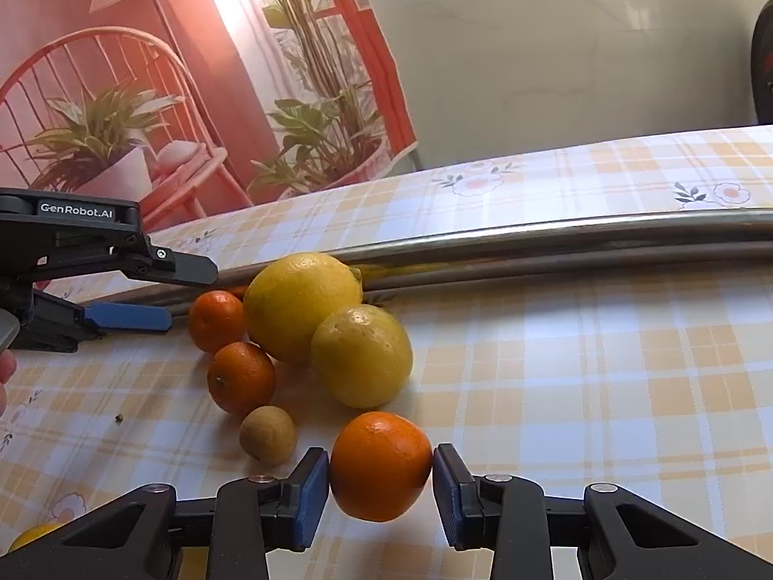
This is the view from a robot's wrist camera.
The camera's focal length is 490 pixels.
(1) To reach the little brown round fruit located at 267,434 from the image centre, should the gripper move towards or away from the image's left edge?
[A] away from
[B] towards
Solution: B
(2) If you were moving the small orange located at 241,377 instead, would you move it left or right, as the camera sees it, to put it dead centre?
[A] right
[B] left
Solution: A
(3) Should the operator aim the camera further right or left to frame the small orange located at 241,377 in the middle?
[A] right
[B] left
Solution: B
